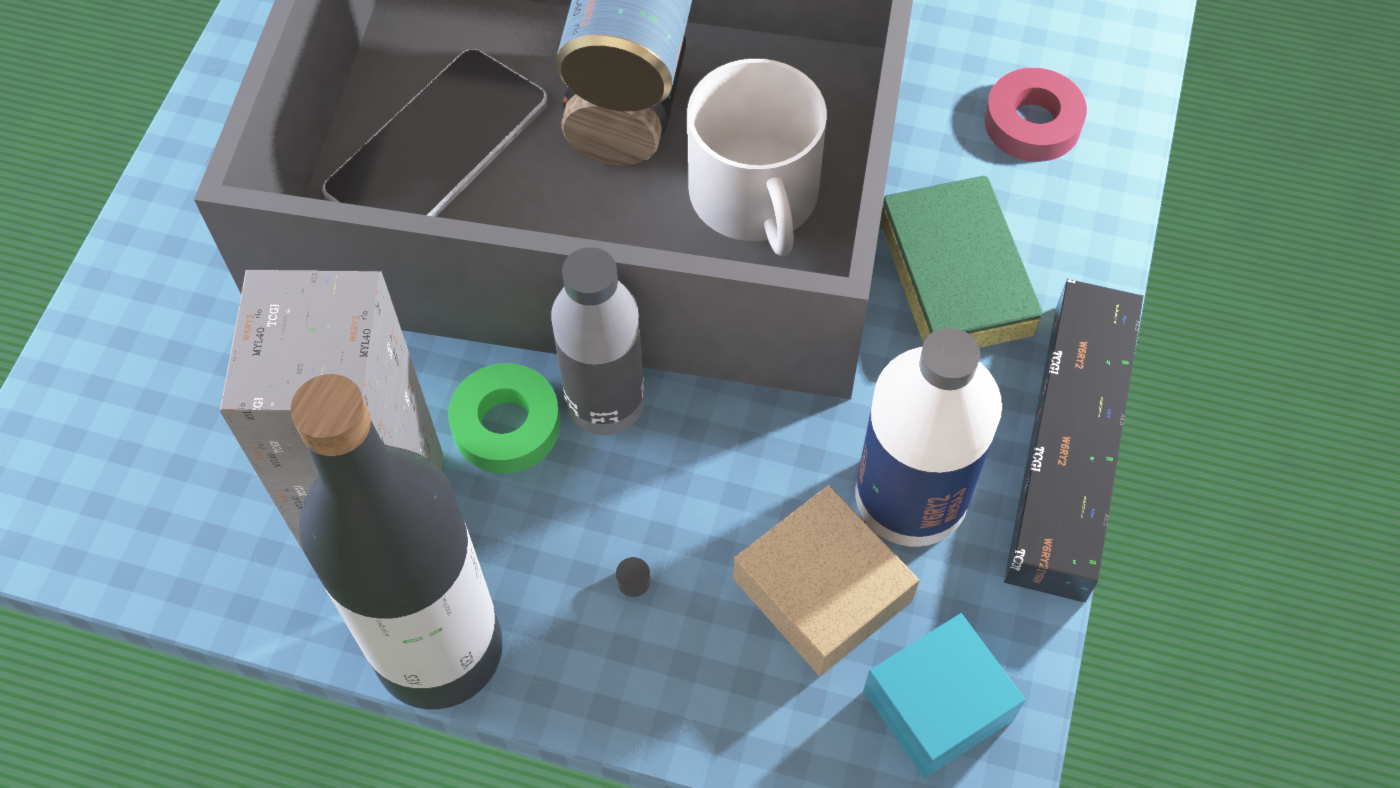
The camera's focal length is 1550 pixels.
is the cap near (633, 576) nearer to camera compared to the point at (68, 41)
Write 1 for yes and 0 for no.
1
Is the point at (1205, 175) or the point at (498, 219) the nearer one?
The point at (498, 219).
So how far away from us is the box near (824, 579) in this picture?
About 889 millimetres.
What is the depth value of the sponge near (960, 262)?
About 999 millimetres.
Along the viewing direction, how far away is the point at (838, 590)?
About 886 millimetres.
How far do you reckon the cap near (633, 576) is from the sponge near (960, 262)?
About 295 millimetres.
